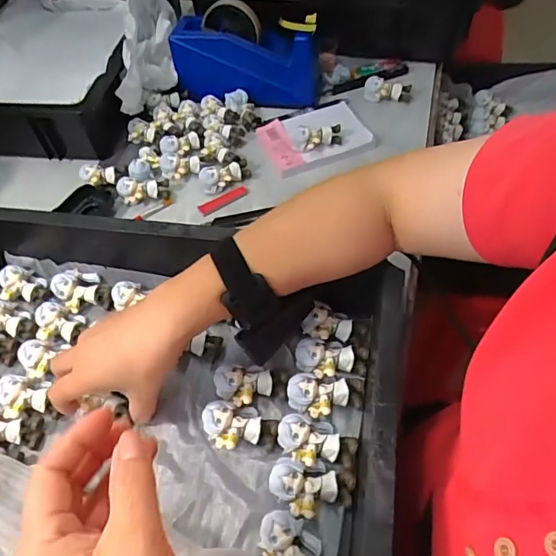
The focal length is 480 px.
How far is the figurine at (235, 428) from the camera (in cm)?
41.0
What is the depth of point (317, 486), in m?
0.351
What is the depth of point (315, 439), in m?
0.385
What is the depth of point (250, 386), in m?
0.420
